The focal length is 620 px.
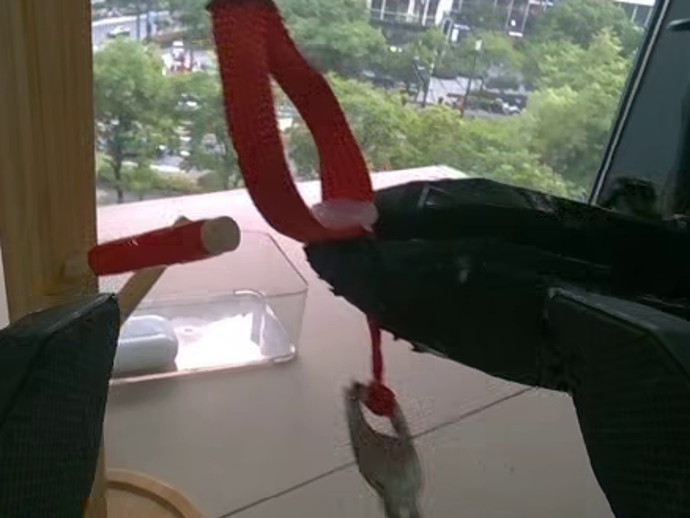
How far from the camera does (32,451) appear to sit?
6.5 cm

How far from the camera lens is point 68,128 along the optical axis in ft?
0.533

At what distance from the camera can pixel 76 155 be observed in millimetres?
166

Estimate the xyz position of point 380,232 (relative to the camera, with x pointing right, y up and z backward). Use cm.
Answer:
(0.7, 0.5, -12.4)

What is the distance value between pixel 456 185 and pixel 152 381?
1.076 feet

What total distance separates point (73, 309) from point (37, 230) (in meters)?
0.098

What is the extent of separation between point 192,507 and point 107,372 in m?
0.239

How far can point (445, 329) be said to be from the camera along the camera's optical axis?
121 mm

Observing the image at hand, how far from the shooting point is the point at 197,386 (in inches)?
16.04

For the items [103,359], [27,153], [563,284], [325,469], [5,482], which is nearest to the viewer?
[5,482]

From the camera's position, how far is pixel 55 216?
0.169 meters

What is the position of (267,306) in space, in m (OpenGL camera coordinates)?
(-0.057, -0.034, -0.448)

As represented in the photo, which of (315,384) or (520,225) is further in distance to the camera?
(315,384)

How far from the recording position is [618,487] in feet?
0.275

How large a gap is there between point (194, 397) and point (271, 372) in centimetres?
6.1

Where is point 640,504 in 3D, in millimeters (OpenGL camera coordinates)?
(36, -30, -79)

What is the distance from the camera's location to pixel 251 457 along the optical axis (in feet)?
1.170

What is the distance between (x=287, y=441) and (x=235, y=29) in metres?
0.317

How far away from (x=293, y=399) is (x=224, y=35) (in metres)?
0.343

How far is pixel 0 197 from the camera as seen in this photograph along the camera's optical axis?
0.576 feet

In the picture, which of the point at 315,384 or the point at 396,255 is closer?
the point at 396,255

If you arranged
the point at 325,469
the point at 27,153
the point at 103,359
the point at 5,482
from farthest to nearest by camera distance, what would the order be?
1. the point at 325,469
2. the point at 27,153
3. the point at 103,359
4. the point at 5,482

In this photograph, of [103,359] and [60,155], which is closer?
[103,359]
